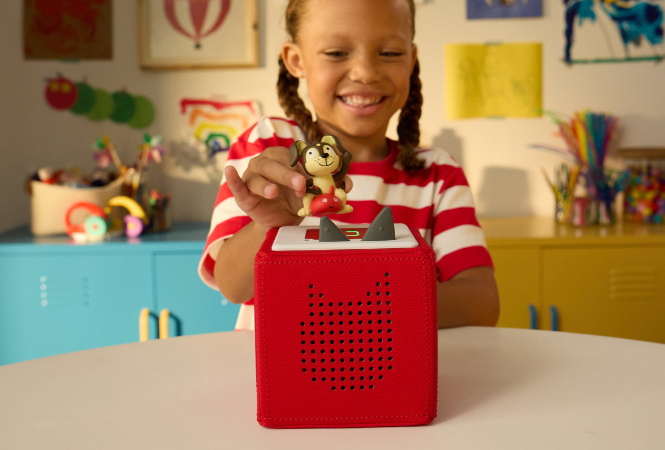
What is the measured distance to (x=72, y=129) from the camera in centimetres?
199

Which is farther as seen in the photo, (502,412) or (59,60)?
(59,60)

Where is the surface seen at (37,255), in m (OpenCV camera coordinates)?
(-0.76, 0.08, 1.57)

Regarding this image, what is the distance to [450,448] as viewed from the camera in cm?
42

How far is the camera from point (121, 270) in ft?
5.17

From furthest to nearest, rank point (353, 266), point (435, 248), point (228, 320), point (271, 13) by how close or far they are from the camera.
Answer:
point (271, 13), point (228, 320), point (435, 248), point (353, 266)

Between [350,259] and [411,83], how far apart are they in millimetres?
756

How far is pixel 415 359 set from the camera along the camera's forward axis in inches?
18.4

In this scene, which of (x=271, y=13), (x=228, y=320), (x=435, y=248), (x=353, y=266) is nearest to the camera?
(x=353, y=266)

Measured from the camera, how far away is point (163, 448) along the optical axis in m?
0.43

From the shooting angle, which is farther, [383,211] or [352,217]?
[352,217]

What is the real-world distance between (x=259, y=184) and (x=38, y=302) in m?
1.23

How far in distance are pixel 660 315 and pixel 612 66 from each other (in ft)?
2.74

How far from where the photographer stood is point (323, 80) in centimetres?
94

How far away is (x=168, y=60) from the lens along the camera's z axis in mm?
1963

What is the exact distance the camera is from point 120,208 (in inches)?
70.6

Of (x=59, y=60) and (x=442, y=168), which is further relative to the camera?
(x=59, y=60)

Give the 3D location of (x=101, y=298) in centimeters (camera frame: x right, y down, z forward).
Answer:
(-60, 19, 158)

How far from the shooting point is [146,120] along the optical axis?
198cm

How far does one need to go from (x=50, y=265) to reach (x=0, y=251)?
0.13m

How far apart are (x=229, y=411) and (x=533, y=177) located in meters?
1.71

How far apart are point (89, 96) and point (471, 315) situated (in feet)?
5.26

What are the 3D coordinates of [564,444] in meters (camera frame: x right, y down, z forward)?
(0.16, 0.15, 0.42)
